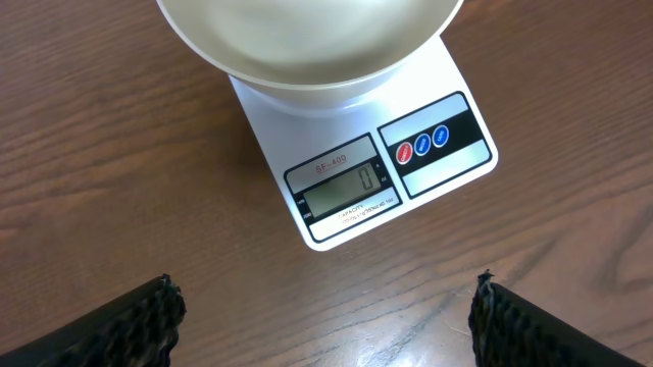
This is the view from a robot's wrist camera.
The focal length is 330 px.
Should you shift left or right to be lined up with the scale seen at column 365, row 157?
Easy: right.

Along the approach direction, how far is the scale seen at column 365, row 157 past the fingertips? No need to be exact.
Looks like 0.15 m.

